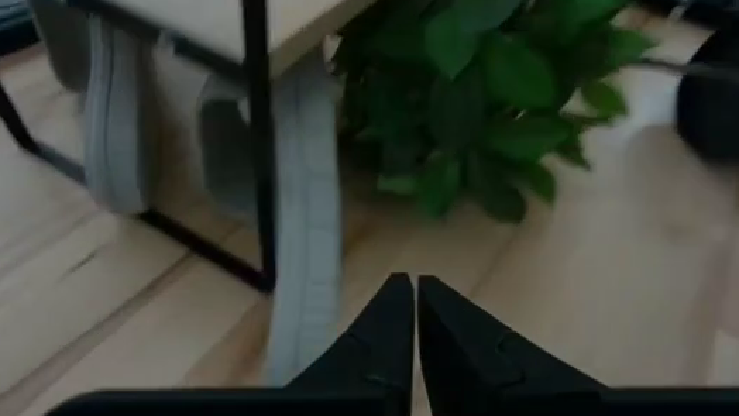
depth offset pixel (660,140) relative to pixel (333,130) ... 20 centimetres
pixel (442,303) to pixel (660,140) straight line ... 44 centimetres
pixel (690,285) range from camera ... 32 centimetres
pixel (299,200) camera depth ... 20 centimetres
